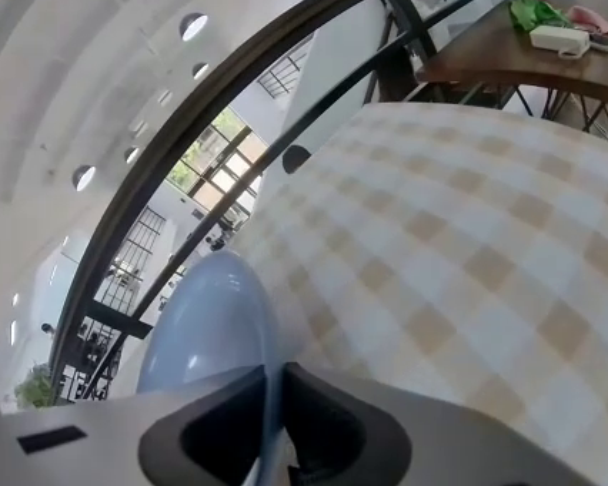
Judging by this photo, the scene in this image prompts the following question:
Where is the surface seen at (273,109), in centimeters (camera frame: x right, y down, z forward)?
(-96.3, -465.2, 687.1)

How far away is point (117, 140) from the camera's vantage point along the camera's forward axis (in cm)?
449.2

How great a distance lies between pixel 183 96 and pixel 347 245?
7294 mm

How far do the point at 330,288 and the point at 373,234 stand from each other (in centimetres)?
7.8

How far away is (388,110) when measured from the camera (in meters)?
0.381

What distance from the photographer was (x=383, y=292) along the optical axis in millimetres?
196

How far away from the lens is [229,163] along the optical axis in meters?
7.609

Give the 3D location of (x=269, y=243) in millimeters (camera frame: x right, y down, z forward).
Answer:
(-59, 0, 365)

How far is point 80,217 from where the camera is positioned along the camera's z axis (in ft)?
12.403

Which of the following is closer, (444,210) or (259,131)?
(444,210)

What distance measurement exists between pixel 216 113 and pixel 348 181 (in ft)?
1.161

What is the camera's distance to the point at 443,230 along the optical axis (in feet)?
0.634

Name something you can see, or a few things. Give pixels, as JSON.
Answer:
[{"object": "railing", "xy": [247, 83]}]

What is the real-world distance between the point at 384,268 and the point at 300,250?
0.418ft

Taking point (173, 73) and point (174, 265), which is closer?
point (174, 265)

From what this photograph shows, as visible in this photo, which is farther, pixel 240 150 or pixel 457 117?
pixel 240 150

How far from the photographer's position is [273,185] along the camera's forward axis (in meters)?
2.014

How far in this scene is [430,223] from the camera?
0.675ft
